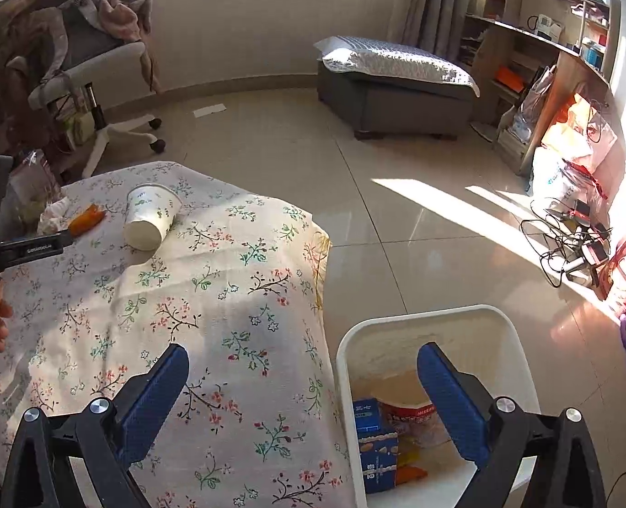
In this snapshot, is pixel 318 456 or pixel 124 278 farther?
pixel 124 278

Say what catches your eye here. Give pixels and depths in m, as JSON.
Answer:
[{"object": "white trash bin", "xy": [506, 331], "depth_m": 0.270}, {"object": "red-banded tub", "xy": [410, 420], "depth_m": 0.341}, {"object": "blue box", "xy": [373, 450], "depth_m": 0.294}, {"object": "cup", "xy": [150, 219], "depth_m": 0.295}]

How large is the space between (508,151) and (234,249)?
4.562 feet

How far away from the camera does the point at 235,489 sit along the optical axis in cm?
16.0

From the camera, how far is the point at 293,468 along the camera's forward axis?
6.86 inches

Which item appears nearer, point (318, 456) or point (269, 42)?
point (318, 456)

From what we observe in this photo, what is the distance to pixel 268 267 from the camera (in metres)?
0.297

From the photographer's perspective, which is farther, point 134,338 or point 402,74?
point 402,74

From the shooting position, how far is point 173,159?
0.958 meters

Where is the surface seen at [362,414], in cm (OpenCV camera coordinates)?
(6.8, 21.3, 32.8)

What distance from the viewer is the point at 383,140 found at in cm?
108.7

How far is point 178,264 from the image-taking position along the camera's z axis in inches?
11.88

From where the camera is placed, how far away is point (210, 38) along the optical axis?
119.8cm

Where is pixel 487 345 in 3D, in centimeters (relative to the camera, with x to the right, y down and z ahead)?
(22.5, 11.3, 29.7)

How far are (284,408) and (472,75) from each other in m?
1.794

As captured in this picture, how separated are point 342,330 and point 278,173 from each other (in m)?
0.568

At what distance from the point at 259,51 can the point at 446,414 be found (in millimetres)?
1810

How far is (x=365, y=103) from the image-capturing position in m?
0.945
